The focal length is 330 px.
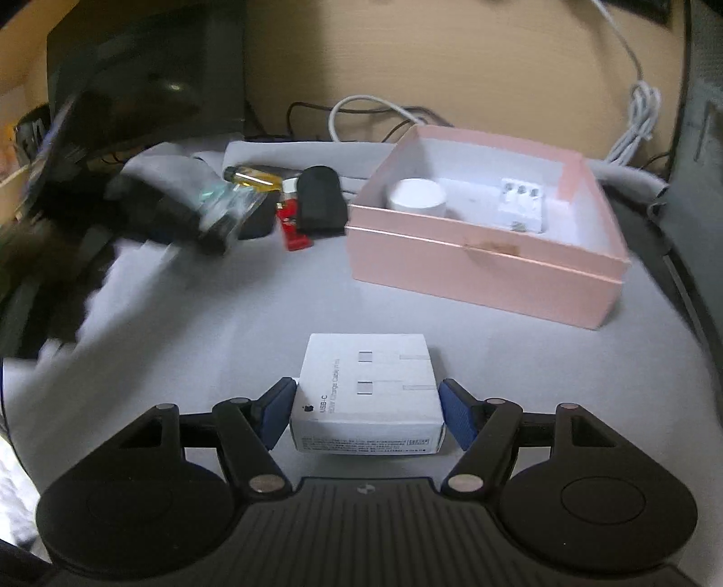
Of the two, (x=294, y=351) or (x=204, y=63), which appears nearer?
(x=294, y=351)

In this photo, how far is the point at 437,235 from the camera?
213 millimetres

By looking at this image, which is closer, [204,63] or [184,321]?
[184,321]

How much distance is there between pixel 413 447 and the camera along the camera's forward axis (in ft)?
0.394

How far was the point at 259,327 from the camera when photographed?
23.8cm

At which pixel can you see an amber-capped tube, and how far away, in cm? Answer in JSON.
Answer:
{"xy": [257, 176], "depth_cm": 39.0}

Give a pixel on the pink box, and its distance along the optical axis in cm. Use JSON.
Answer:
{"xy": [488, 267], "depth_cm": 21.2}

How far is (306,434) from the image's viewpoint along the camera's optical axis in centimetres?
11.8

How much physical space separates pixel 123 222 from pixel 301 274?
0.153 metres

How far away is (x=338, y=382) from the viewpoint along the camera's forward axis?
0.134m

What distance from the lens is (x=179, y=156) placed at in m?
0.435

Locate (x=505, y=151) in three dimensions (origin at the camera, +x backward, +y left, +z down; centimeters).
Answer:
(-32.1, -15.0, -16.8)

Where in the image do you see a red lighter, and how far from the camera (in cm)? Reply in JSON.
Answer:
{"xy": [291, 223], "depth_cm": 32.0}

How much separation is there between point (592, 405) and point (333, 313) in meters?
0.188

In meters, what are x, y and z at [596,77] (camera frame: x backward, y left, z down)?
(-0.280, -0.290, -0.290)

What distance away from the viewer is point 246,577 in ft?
0.108

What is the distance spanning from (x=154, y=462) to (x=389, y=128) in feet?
1.655

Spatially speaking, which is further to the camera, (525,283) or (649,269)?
(649,269)

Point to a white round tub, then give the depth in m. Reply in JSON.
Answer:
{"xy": [416, 198], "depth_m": 0.276}

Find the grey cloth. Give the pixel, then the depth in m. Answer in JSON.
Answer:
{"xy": [225, 316], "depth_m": 0.248}

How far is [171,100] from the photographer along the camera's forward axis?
384mm

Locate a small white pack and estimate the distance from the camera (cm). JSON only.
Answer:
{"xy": [521, 206], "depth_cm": 31.2}

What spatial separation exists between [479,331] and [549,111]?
339mm
